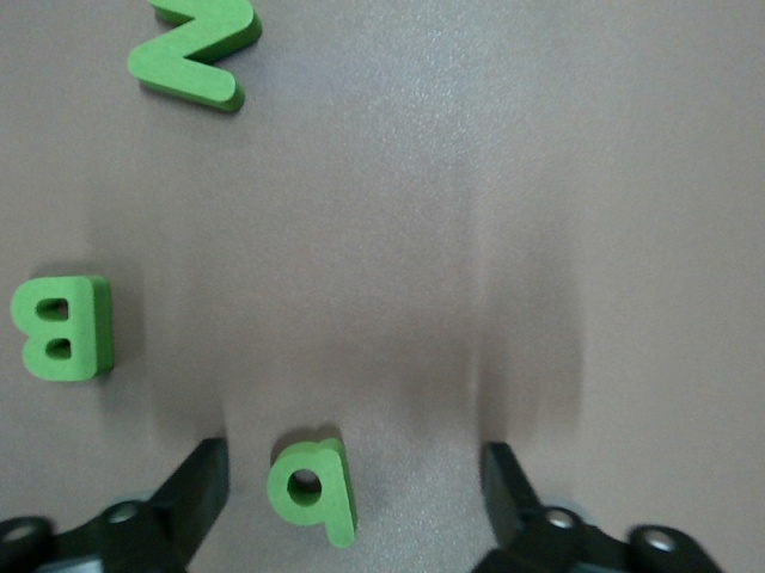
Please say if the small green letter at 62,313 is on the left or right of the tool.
Left.
